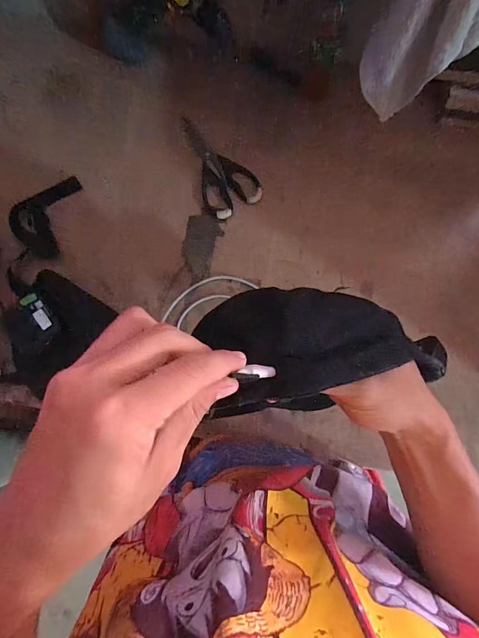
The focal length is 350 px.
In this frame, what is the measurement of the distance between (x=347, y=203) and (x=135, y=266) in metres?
0.39

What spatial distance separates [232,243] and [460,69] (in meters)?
0.48

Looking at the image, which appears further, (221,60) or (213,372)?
(221,60)

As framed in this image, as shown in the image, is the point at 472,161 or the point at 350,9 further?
the point at 472,161

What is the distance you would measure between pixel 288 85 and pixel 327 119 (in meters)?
0.09

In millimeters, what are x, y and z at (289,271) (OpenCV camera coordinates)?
(85, -81, 603)

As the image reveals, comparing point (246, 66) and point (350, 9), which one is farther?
point (246, 66)

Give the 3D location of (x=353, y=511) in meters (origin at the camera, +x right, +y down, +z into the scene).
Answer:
(0.115, 0.194, 0.355)

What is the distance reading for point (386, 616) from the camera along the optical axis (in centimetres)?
22.2

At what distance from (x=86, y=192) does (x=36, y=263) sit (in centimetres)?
15.6

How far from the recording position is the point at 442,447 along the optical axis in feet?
0.85

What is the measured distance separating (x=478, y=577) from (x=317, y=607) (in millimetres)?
132

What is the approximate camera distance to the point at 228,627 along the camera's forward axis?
19.7 cm

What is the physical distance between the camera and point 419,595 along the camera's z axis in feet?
0.86

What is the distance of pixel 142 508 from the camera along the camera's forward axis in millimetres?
177

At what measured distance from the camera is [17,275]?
57.5 cm

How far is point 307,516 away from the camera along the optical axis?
0.31 metres

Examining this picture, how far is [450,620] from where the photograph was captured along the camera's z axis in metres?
0.24

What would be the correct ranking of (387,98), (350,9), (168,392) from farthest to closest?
(350,9), (387,98), (168,392)

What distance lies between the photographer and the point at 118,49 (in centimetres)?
64.6

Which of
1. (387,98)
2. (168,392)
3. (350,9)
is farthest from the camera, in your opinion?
(350,9)

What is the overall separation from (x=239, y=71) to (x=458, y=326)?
58.7cm

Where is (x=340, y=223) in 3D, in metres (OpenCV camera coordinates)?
(0.179, -0.169, 0.629)
